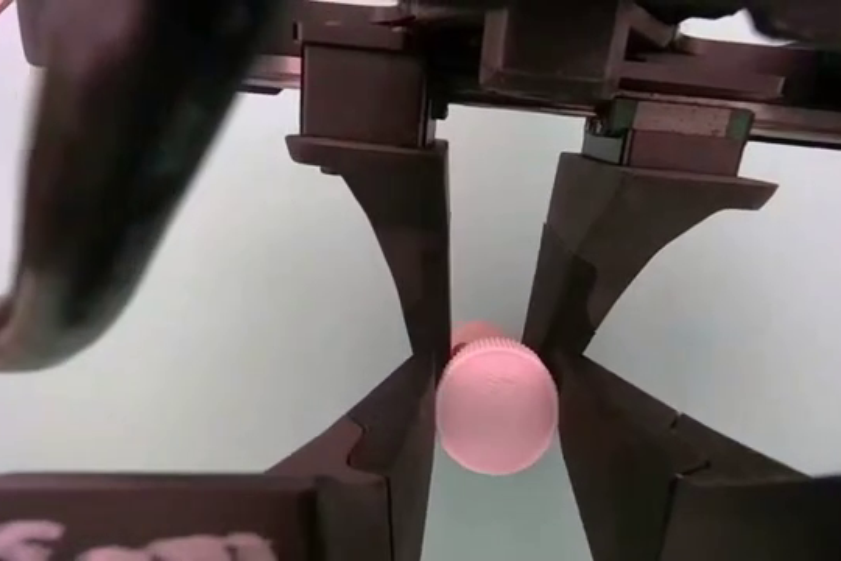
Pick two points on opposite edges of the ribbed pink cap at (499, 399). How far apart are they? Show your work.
Actual size ≈ 2.7 cm
Edge pixels: (478, 470), (516, 344)
Size in the image = sqrt((516 - 478)^2 + (470 - 344)^2) = 132 px
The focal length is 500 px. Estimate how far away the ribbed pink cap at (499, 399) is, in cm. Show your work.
Depth = focal length * actual size / size in the image = 500 * 2.7 / 132 = 10.2 cm
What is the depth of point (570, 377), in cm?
9.1
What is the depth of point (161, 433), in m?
0.160
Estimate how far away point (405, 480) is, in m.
0.069
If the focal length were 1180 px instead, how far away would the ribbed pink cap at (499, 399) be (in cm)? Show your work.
Depth = focal length * actual size / size in the image = 1180 * 2.7 / 132 = 24.1 cm
